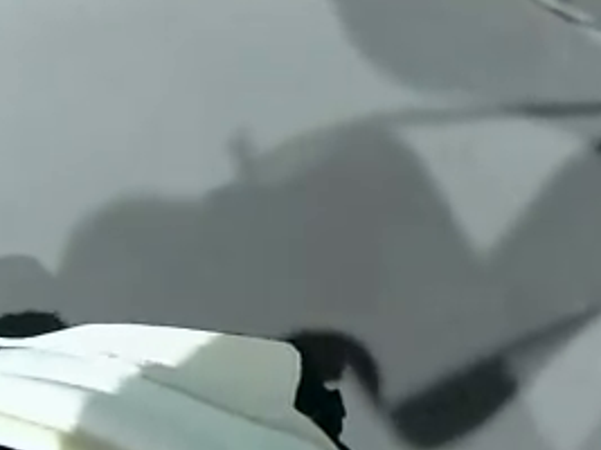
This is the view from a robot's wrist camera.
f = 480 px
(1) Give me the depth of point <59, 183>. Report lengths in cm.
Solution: 26.9 cm
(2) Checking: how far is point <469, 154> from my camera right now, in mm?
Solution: 290 mm
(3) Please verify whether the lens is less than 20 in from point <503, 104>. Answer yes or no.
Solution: Yes
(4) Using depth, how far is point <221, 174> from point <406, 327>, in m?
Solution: 0.140 m
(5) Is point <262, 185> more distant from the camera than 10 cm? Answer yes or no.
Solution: Yes
